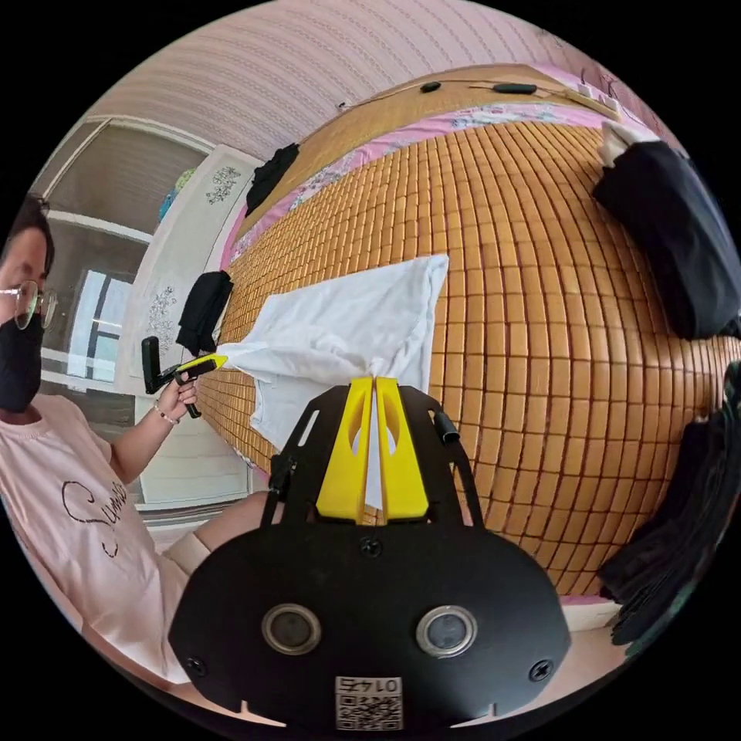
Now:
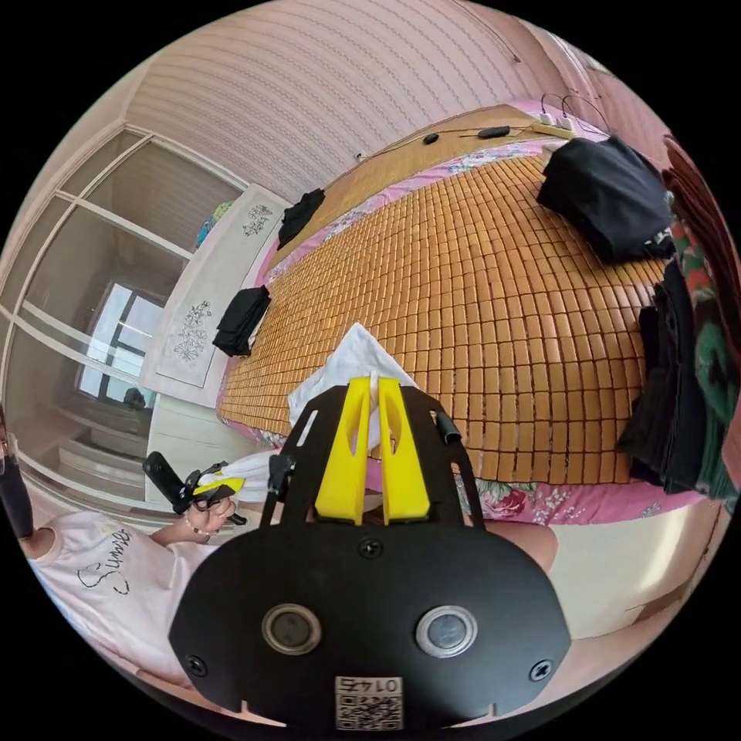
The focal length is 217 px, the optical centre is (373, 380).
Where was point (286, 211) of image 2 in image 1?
[257, 170]
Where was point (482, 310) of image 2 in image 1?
[490, 373]
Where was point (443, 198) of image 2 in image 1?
[444, 161]
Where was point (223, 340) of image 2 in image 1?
[185, 339]
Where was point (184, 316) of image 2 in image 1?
[149, 307]
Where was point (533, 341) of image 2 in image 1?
[552, 442]
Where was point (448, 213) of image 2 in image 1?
[449, 184]
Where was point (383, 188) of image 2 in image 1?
[363, 143]
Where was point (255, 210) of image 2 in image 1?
[220, 173]
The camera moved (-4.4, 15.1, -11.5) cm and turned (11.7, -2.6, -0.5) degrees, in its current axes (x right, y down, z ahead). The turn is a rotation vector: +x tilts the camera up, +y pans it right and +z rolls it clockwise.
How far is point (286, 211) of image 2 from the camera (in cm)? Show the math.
In image 1: (257, 170)
Lens distortion: too large to triangulate
Depth ~ 133.3 cm
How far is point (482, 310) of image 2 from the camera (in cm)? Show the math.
In image 1: (490, 373)
Lens distortion: too large to triangulate
Depth ~ 31.8 cm
